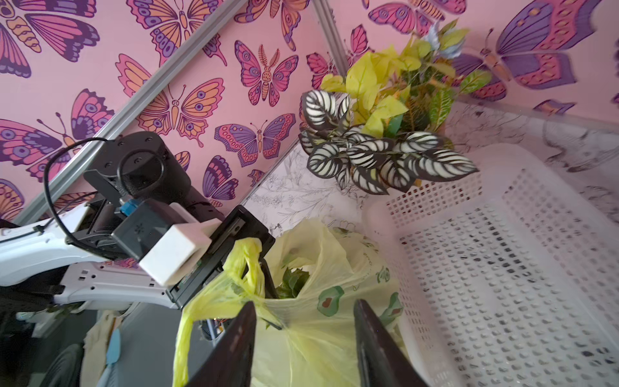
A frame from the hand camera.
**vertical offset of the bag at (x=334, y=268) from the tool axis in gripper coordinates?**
down by 2.5 in

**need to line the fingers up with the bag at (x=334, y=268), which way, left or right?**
right

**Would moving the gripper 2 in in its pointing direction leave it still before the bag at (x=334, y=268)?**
yes

